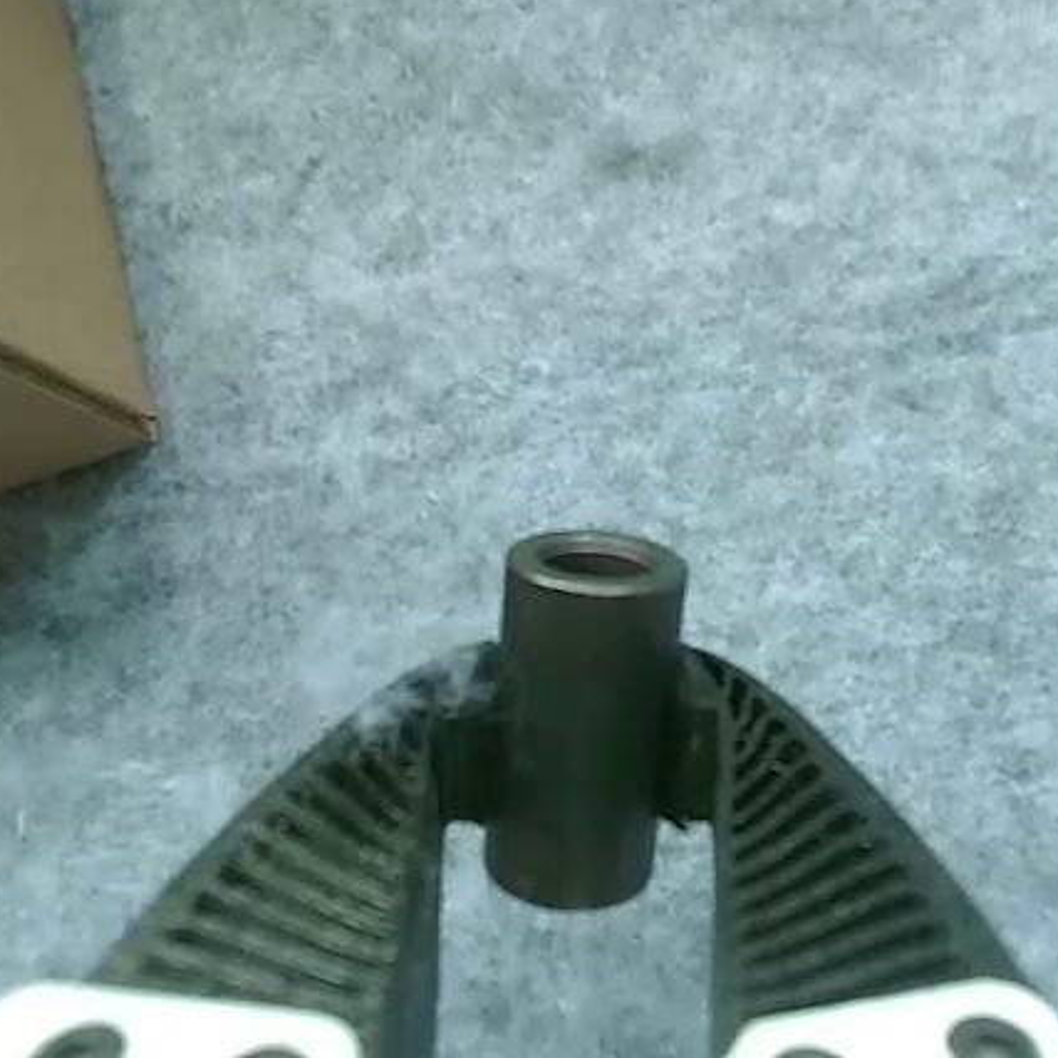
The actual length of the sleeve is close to 38 mm.
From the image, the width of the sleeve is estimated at 18 mm.
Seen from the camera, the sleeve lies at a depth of 109 mm.
